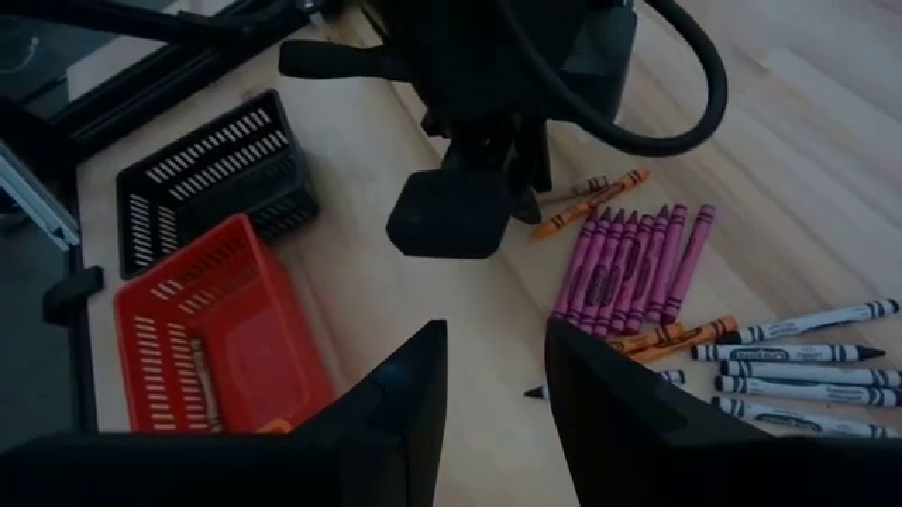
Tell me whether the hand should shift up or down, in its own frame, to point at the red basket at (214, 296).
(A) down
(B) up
(A)
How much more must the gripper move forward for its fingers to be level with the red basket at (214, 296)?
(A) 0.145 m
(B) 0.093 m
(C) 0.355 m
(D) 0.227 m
(D)
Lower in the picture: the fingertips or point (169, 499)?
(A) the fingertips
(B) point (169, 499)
(B)
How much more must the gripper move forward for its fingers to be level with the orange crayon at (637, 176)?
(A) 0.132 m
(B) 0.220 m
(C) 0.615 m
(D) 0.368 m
(B)
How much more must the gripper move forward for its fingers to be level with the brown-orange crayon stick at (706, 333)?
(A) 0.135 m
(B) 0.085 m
(A)
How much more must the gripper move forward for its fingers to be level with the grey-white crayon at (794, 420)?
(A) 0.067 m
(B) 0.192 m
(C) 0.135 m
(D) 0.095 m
(D)
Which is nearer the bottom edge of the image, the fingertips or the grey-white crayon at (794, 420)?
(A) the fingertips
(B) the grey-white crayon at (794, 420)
(B)
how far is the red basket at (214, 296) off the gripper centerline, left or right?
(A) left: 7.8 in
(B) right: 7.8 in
(A)
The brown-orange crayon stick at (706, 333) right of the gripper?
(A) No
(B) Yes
(B)
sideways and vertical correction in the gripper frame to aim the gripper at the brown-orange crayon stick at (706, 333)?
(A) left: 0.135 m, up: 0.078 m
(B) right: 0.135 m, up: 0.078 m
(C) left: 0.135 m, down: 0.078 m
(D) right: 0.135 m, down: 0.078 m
(D)
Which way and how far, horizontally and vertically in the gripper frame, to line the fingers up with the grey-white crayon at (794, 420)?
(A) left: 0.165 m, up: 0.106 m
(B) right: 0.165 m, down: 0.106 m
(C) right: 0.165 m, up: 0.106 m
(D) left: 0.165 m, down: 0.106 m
(B)
